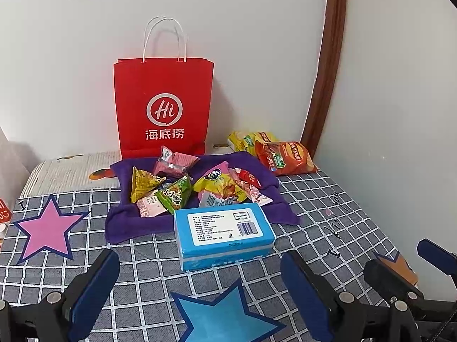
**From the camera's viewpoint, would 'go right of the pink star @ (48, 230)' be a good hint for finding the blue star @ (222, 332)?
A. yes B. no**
A. yes

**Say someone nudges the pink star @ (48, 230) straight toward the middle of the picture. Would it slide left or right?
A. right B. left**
A. right

